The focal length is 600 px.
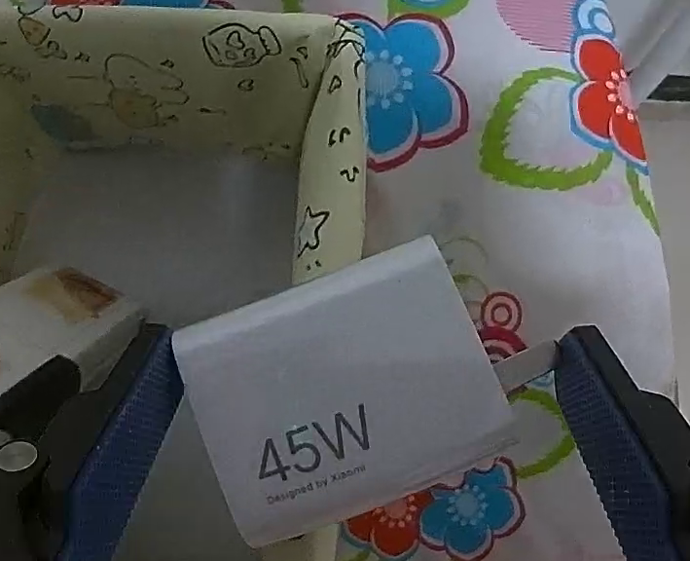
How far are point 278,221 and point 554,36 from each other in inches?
6.72

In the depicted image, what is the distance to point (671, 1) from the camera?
2.442ft

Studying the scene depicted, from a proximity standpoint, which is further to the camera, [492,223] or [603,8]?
[603,8]

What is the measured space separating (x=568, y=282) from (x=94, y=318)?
0.628 feet

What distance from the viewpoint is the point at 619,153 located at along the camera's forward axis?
26.0cm

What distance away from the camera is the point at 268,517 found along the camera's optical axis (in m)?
0.109

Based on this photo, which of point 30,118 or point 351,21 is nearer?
point 30,118

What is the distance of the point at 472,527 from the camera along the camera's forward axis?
224mm

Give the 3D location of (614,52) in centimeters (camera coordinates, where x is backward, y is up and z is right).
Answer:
(-27.5, 11.6, 14.2)

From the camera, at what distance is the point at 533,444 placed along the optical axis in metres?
0.231

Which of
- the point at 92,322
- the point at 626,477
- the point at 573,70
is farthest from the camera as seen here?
the point at 573,70

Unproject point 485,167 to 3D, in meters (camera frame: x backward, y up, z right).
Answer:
(-0.259, 0.050, 0.063)

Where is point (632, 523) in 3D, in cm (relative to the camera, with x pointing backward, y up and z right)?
(-7.7, -3.8, 4.1)

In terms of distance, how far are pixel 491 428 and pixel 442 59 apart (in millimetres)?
210

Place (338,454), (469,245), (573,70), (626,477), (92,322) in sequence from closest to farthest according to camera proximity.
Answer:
(626,477)
(338,454)
(92,322)
(469,245)
(573,70)

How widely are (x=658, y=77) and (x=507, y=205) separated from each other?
62.5 centimetres

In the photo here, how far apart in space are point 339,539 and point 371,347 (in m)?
0.145

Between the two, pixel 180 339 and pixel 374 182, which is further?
pixel 374 182

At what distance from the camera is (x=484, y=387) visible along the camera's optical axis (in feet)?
0.362

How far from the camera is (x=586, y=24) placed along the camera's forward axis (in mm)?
278

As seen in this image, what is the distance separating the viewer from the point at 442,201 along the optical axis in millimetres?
255

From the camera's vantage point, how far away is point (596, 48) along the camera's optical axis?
10.81 inches

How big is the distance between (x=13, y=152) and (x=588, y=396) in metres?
0.228
